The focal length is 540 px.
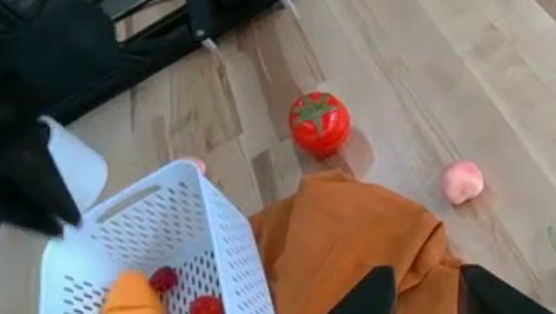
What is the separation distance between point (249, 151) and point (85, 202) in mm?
195

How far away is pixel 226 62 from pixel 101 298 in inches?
12.11

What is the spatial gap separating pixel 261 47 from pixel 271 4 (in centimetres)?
6.8

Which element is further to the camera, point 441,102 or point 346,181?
point 441,102

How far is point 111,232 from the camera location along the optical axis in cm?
47.3

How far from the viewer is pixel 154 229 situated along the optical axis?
479 millimetres

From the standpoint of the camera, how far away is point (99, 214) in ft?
1.499

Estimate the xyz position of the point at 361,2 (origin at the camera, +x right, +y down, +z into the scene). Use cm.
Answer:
(9.4, -17.2, 60.7)

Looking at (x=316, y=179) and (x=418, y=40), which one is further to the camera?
(x=418, y=40)

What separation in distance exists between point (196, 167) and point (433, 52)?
0.252m

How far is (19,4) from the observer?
131.38 inches

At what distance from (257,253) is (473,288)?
374 mm

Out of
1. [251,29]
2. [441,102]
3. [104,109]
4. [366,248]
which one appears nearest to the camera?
[366,248]

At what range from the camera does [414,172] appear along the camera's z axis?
0.439 metres

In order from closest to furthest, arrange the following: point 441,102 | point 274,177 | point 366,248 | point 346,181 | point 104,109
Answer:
point 366,248 → point 346,181 → point 441,102 → point 274,177 → point 104,109

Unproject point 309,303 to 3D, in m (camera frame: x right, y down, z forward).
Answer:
(0.024, 0.110, 0.404)

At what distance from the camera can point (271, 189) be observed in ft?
1.674

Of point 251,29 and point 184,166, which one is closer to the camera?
point 184,166

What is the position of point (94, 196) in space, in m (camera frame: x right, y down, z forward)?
(-0.193, 0.044, 0.627)

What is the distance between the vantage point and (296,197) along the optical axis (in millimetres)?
436

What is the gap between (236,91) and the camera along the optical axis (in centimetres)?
62.2

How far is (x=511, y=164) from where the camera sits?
398mm

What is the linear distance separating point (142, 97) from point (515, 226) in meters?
0.487
